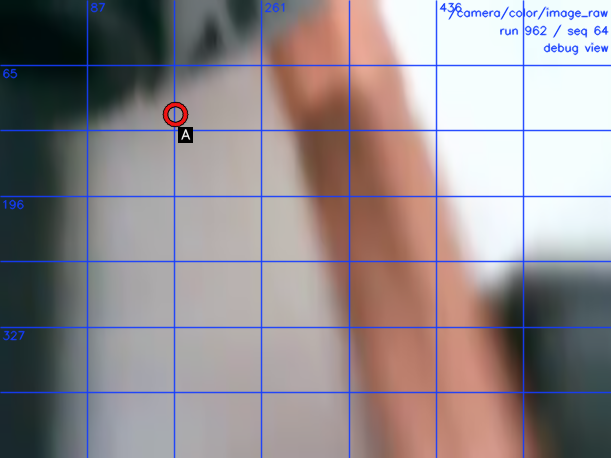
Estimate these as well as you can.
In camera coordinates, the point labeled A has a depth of 0.128 meters.
